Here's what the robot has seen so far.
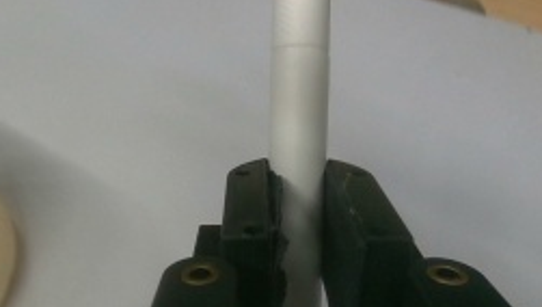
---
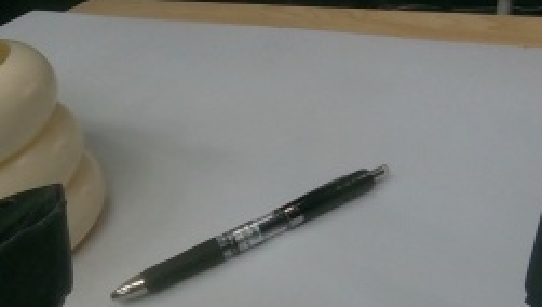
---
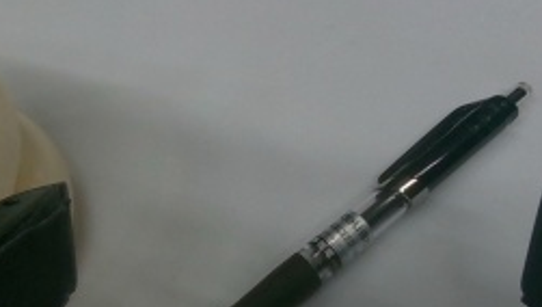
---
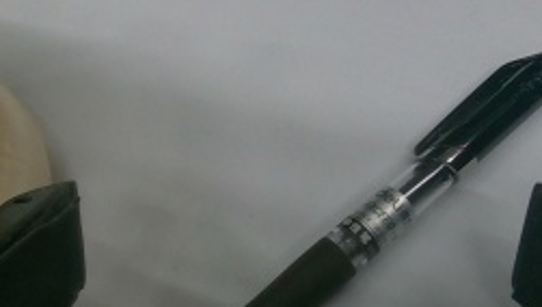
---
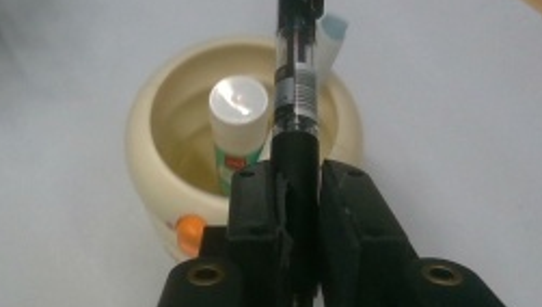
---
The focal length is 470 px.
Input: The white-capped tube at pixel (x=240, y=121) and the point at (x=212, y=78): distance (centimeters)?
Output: approximately 4.0 centimeters
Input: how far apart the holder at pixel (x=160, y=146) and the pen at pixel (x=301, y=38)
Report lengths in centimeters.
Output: approximately 9.7 centimeters
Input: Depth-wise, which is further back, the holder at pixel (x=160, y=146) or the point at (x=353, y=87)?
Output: the point at (x=353, y=87)
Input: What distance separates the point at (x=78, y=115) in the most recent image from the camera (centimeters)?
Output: approximately 30.8 centimeters
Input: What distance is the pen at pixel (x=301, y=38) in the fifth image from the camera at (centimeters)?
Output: approximately 12.2 centimeters
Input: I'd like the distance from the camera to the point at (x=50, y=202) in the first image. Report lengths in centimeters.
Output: approximately 24.0 centimeters
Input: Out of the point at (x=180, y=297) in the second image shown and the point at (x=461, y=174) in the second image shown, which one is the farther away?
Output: the point at (x=461, y=174) in the second image shown
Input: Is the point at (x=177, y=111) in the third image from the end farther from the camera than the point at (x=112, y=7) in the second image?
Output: nope
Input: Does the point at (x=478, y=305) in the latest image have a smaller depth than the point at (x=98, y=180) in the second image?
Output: yep
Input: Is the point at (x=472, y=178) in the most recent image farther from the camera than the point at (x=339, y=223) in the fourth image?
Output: yep
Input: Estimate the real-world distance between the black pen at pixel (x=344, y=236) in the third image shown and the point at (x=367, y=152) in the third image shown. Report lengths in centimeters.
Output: approximately 3.7 centimeters
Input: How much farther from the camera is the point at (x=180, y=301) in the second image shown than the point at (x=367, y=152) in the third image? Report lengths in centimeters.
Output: 4.7 centimeters
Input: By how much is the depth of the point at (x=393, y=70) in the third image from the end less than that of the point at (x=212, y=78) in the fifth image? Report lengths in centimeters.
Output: 4.3 centimeters
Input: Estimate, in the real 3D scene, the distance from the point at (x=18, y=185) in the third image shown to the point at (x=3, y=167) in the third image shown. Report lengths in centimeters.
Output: approximately 1.0 centimeters
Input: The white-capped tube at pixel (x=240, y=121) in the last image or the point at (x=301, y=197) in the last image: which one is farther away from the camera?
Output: the white-capped tube at pixel (x=240, y=121) in the last image
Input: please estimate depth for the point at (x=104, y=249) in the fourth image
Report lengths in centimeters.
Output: approximately 12.5 centimeters
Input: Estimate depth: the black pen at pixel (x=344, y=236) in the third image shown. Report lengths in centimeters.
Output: approximately 13.6 centimeters
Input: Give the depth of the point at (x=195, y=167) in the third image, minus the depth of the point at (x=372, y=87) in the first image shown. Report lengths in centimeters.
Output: -9.7 centimeters
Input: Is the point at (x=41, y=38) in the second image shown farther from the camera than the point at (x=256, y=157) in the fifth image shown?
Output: yep
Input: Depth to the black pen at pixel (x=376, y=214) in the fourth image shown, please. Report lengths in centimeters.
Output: approximately 11.4 centimeters
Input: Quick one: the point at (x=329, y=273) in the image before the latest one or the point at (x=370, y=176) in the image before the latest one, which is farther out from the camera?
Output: the point at (x=370, y=176) in the image before the latest one
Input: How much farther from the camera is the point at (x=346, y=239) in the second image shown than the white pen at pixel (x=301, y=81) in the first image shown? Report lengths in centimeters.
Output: 13.2 centimeters
